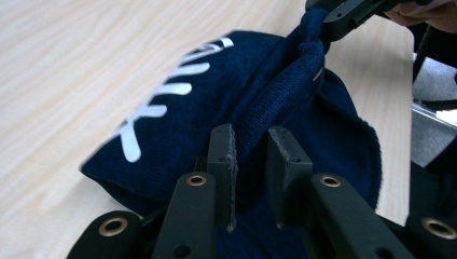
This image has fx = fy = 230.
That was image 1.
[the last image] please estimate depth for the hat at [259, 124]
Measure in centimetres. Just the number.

9.7

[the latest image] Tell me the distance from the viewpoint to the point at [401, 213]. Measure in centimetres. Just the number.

19.4

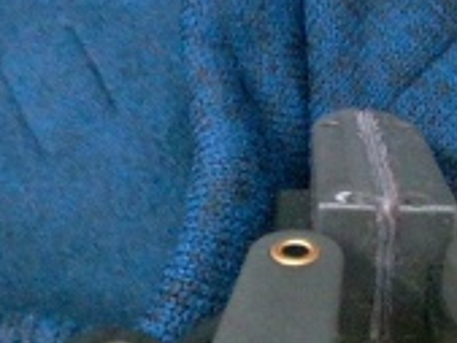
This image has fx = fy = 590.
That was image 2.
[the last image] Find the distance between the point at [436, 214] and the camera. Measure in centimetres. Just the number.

7.4

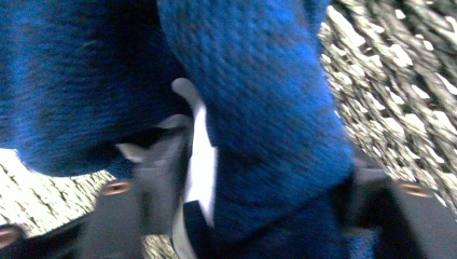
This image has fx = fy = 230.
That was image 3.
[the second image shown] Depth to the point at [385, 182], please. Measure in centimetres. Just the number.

7.9

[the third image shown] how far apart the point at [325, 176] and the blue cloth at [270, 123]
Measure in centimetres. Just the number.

2.4

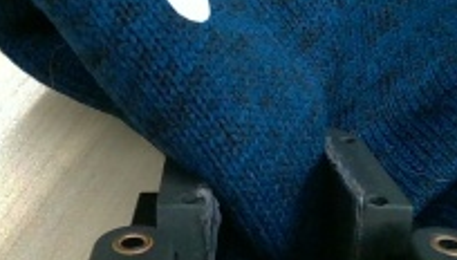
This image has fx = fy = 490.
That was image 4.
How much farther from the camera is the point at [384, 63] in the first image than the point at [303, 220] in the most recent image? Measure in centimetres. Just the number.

20.4

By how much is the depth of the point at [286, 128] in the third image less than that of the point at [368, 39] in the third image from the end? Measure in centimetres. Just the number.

4.9

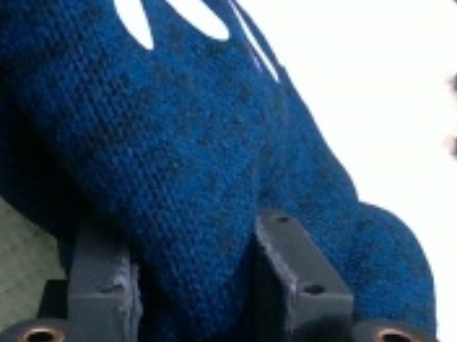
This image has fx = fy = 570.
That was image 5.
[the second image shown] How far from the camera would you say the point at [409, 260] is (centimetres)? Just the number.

7.6

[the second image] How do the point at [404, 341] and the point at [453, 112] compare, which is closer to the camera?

point at [404, 341]

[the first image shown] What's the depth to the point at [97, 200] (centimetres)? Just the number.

16.9

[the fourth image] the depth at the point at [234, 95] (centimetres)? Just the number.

8.3

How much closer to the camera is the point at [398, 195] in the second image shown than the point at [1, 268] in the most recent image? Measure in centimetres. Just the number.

27.8

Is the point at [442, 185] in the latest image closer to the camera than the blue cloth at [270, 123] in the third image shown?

no

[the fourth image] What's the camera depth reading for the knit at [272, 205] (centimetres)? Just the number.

8.7

